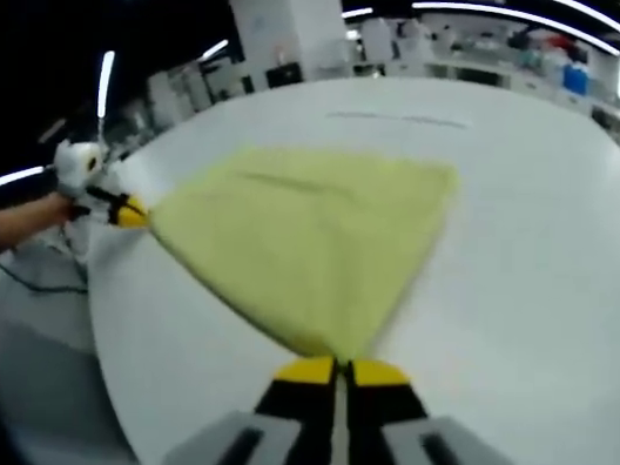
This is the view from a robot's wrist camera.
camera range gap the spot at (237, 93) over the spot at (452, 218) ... 479.9 centimeters.
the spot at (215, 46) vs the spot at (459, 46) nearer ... The spot at (459, 46).
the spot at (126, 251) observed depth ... 29.0 centimeters.
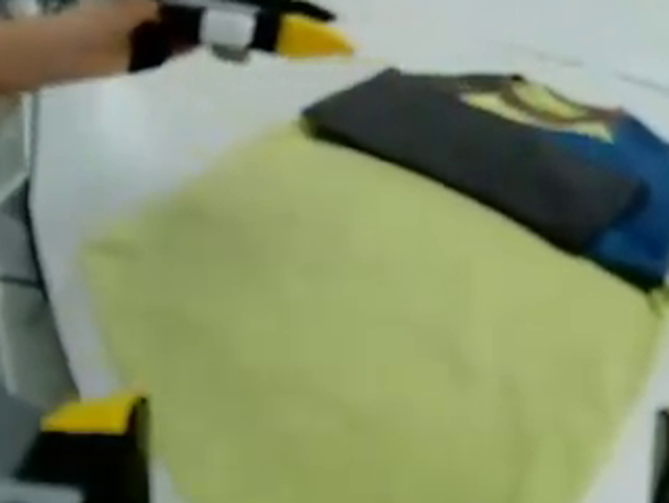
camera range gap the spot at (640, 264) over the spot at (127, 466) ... 12.9 centimeters.
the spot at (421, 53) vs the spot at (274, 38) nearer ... The spot at (274, 38).
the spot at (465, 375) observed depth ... 20.1 centimeters.
